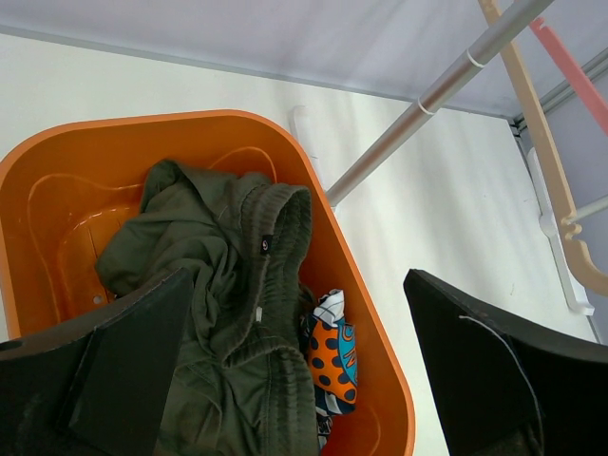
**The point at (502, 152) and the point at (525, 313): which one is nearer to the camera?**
point at (525, 313)

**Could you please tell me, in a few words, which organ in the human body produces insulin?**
The pancreas

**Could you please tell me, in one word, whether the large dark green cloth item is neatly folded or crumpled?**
Crumpled

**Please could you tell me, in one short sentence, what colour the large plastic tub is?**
The tub is orange.

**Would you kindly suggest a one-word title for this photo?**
Laundry

